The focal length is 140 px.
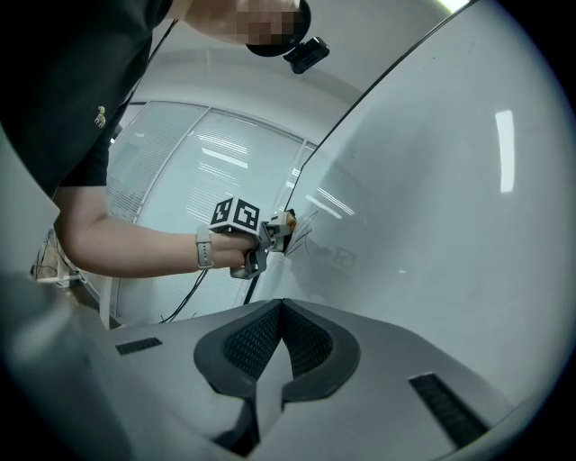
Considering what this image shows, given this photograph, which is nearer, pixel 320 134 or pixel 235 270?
pixel 235 270

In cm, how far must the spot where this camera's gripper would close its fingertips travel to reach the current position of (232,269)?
21.8

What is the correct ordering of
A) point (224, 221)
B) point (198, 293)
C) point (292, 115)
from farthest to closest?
point (292, 115), point (198, 293), point (224, 221)

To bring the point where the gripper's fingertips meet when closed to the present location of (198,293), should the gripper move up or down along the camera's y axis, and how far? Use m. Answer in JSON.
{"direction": "down", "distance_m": 0.428}

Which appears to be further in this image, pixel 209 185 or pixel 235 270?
pixel 209 185

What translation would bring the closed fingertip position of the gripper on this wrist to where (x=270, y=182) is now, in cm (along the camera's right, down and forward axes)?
(-14.5, -44.3, 98.8)

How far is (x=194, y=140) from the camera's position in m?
0.95

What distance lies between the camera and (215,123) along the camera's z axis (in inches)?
39.68

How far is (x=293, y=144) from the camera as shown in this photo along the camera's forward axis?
3.860 feet

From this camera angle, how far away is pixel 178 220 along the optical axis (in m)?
0.88

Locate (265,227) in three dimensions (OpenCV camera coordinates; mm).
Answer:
(-50, -4, 284)

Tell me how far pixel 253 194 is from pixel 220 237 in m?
0.88

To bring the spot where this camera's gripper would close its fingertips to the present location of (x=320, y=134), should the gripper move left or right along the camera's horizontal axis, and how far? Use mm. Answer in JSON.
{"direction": "right", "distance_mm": 350}

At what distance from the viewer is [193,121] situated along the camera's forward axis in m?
0.96

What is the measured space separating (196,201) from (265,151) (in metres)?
0.72

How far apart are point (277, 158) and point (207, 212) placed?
2.442 feet

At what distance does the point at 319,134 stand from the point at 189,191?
53.73 inches

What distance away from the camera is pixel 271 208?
1075mm

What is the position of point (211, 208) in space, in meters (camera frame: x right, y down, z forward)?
(-0.584, -0.158, 0.951)

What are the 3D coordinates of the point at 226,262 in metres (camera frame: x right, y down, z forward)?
(-0.119, 0.064, 0.243)

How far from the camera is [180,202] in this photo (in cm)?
89.1

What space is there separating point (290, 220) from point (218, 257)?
211 mm

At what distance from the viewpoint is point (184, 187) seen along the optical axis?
2.971 feet

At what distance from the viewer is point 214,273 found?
0.91 meters

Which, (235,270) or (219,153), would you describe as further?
(219,153)

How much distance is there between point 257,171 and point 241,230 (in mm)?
977

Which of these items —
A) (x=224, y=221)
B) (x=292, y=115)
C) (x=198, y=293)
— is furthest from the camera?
(x=292, y=115)
